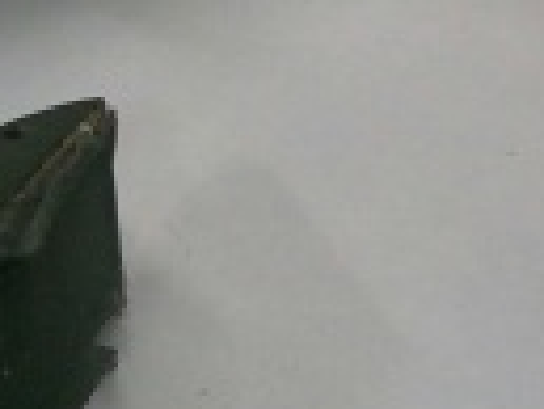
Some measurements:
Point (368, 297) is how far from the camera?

10.4 centimeters

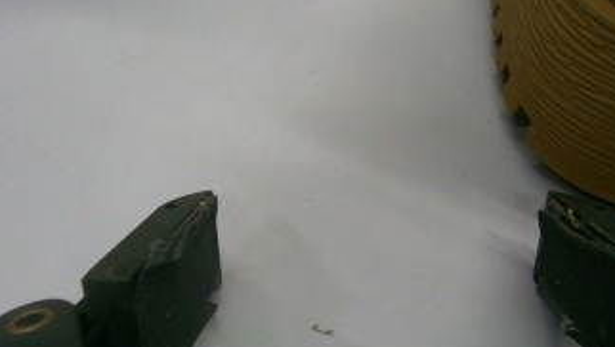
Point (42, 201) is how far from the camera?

12.2 centimeters

